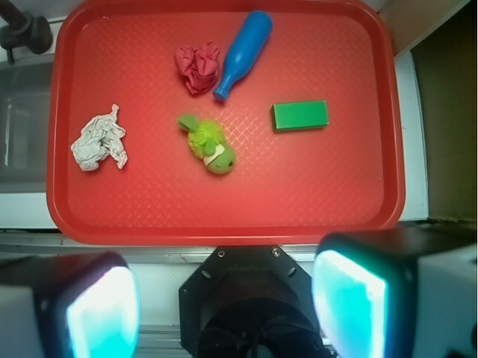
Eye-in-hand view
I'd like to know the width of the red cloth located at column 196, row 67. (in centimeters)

It measures about 4.3 centimetres.

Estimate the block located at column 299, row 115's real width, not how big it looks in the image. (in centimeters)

Roughly 3.2 centimetres.

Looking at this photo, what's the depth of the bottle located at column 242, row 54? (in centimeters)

26.8 centimetres from the camera.

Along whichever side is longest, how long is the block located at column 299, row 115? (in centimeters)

6.1 centimetres, roughly.

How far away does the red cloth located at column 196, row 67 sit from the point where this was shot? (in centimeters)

Maybe 26.3 centimetres.

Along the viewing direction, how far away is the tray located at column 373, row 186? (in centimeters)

Somewhere near 29.0 centimetres.

